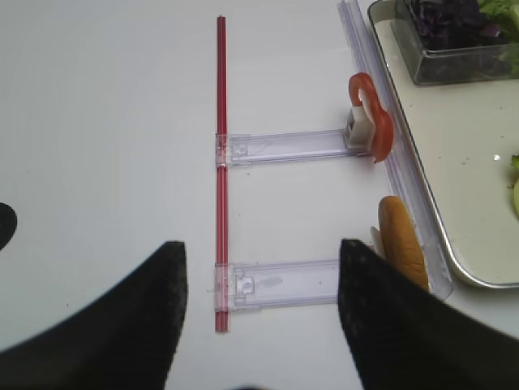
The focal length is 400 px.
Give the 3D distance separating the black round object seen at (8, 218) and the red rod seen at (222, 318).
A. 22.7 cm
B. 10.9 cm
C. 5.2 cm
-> A
